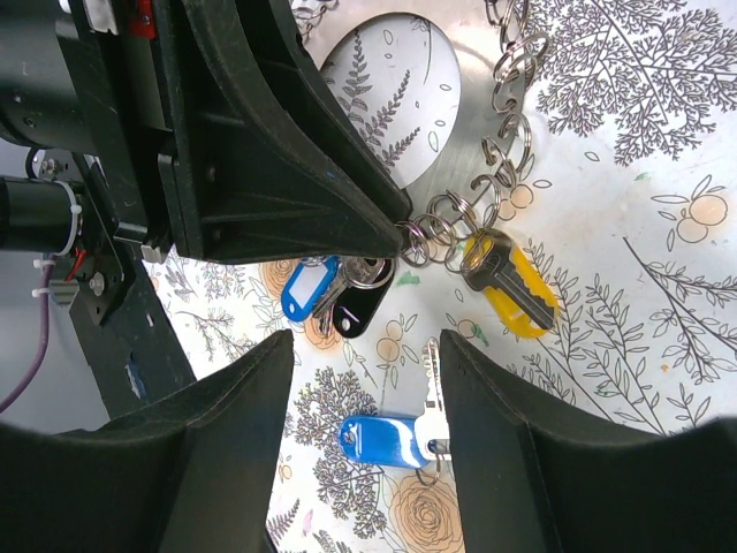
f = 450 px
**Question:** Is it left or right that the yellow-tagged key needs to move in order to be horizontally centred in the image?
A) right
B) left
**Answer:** B) left

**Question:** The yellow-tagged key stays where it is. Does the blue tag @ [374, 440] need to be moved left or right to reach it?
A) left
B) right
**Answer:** B) right

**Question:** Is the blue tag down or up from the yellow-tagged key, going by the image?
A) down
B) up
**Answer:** A) down

